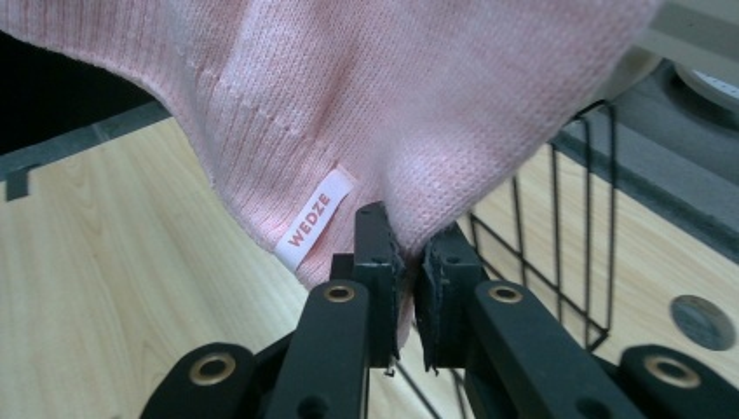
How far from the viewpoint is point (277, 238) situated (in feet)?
0.51

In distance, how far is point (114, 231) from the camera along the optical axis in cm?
38.2

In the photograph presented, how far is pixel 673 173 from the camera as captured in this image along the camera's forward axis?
48.65 inches

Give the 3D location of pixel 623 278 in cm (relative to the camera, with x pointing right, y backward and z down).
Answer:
(23.7, -35.0, 6.4)

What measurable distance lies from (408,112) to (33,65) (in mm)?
1525

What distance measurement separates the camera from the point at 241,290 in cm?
34.0

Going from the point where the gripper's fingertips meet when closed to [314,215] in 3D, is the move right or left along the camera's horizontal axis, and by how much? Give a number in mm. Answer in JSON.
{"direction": "left", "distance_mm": 30}

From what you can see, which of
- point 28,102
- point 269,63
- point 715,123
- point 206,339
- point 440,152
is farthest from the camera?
point 715,123

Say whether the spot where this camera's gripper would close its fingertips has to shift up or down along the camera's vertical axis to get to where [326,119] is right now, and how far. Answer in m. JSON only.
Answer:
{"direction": "up", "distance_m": 0.039}

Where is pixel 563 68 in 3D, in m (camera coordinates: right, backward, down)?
(0.037, -0.071, -0.026)

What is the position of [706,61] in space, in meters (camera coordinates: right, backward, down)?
(0.928, -1.035, -0.404)

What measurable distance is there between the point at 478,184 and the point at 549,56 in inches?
1.12

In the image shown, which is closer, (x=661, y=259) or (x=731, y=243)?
(x=661, y=259)

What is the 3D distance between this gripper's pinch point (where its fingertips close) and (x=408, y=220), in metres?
0.02

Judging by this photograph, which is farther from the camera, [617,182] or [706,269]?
[617,182]

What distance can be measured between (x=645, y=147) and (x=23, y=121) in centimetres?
208.4

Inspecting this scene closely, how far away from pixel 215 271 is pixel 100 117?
1364 millimetres

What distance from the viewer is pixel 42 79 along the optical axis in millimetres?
1183

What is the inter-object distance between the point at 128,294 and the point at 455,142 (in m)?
0.36

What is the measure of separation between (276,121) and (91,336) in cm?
30.2

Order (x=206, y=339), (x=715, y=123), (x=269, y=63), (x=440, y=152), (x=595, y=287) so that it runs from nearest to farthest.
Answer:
(x=440, y=152) → (x=269, y=63) → (x=206, y=339) → (x=595, y=287) → (x=715, y=123)

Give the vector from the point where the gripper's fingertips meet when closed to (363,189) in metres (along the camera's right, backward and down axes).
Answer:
(-0.011, -0.017, -0.013)

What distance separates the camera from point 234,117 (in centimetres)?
13.5

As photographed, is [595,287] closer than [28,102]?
Yes

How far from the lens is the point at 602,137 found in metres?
1.34

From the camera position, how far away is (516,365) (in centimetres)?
5.4

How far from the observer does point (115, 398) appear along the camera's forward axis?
284mm
